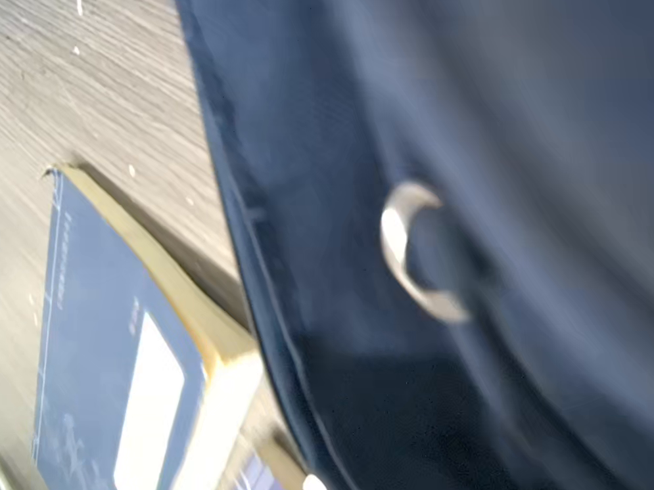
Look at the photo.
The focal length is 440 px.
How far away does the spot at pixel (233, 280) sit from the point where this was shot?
156 millimeters.

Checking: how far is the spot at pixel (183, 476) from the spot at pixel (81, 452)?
100 millimeters.

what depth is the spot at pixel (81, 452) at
226 millimeters.

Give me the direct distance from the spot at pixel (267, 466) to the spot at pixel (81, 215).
125 millimeters.

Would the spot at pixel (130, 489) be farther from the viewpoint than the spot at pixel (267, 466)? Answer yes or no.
Yes.

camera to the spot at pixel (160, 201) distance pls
174 millimeters.

